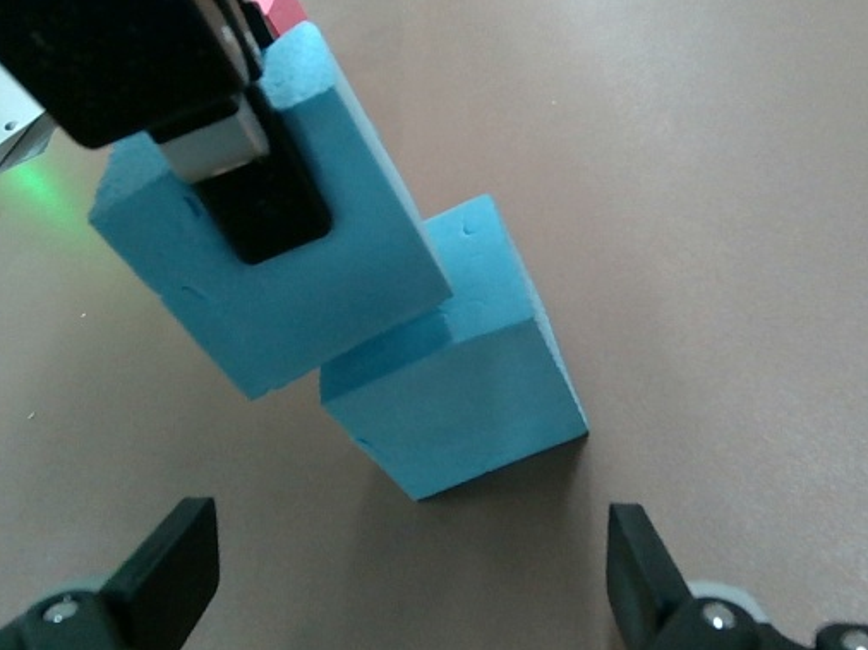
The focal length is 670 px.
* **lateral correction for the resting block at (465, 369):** Right
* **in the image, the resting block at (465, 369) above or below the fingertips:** Above
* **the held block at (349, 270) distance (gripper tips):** 6.4 cm
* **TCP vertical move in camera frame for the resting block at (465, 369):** Up
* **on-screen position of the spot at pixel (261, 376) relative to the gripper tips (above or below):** Above
